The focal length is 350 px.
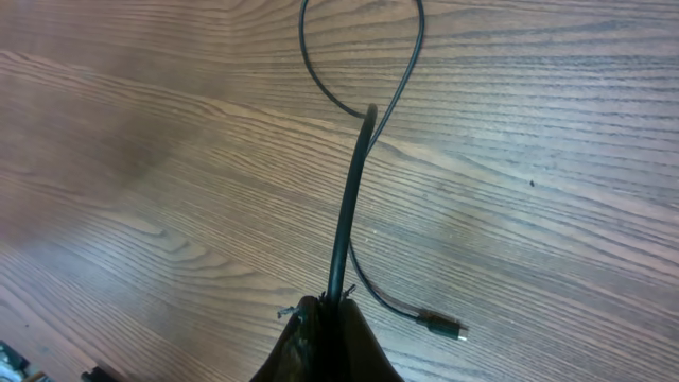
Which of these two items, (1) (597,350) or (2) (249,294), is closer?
(1) (597,350)

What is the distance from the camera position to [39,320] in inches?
19.22

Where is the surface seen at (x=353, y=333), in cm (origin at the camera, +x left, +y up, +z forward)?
(-0.4, -3.0, 7.1)

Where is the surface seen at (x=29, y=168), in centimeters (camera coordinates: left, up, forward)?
(45.4, 3.1, 50.3)

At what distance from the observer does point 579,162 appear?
25.4 cm

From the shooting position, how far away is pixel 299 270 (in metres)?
0.337

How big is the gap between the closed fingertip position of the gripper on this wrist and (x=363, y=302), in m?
0.231

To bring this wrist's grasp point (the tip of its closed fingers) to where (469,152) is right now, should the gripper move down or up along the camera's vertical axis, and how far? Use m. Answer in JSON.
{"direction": "up", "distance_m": 0.065}

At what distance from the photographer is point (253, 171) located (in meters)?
0.359

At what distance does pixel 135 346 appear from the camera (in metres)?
0.418

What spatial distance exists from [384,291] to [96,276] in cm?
38.5

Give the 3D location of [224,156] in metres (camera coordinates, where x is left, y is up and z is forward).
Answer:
(0.122, 0.035, 0.373)

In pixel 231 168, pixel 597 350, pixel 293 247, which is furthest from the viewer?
pixel 231 168

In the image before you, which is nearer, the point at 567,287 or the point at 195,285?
the point at 567,287

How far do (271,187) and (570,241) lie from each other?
0.263 meters

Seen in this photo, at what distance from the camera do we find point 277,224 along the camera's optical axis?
34.7cm

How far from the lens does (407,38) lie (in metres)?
0.302

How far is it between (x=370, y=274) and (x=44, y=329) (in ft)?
1.617

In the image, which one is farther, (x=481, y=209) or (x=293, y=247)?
(x=293, y=247)

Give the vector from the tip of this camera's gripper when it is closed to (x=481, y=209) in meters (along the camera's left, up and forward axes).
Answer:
(-0.117, 0.018, 0.183)

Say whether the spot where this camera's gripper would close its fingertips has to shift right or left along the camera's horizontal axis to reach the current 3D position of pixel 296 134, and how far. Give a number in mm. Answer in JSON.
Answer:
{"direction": "left", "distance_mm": 39}

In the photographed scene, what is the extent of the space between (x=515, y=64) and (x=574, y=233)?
0.138 metres

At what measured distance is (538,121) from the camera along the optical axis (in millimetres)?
264

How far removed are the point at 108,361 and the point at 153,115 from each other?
0.317 m

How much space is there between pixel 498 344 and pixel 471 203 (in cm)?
11.4

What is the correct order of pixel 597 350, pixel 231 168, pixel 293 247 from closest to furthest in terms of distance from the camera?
pixel 597 350
pixel 293 247
pixel 231 168

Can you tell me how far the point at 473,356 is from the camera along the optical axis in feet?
0.912
